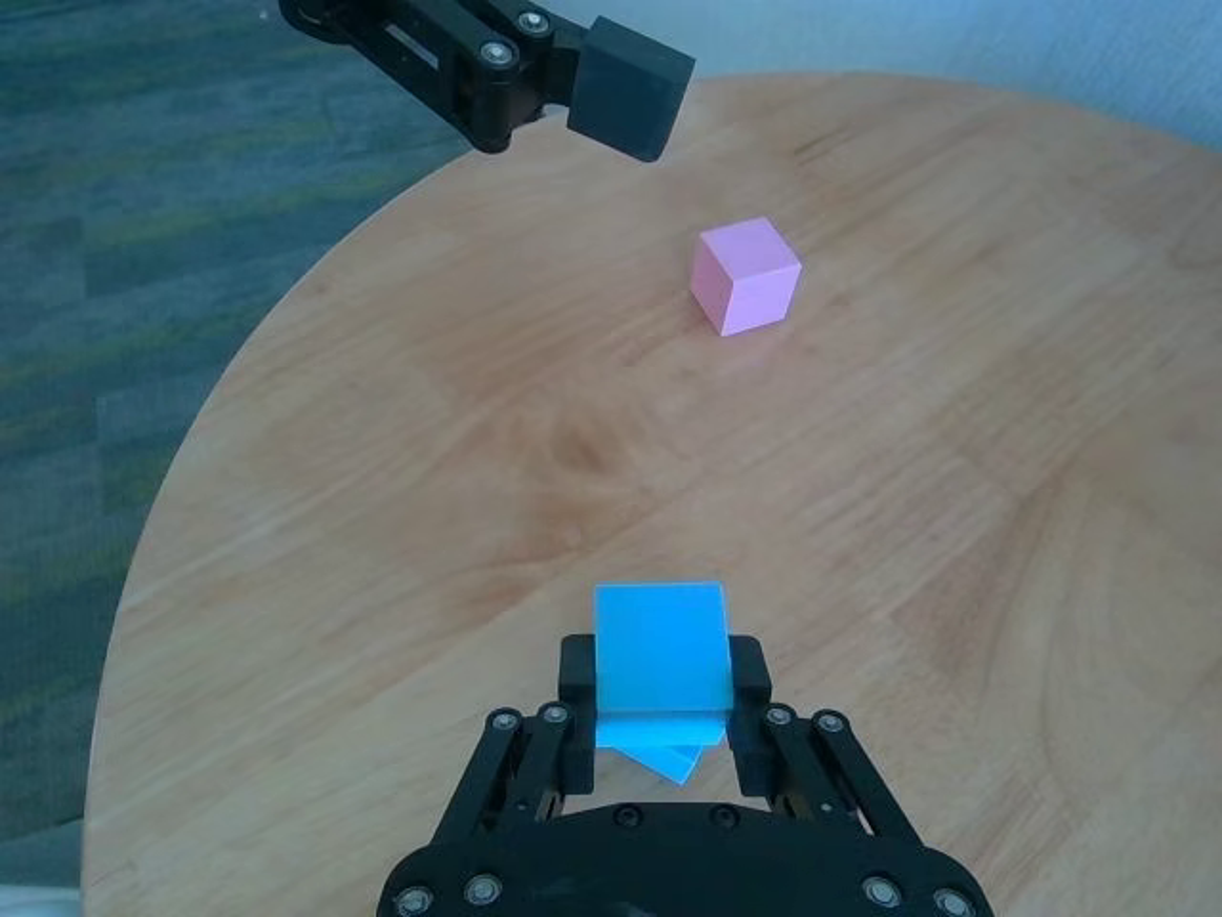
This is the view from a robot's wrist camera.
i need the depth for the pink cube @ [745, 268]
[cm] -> 28.7
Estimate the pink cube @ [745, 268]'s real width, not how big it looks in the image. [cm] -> 4.5
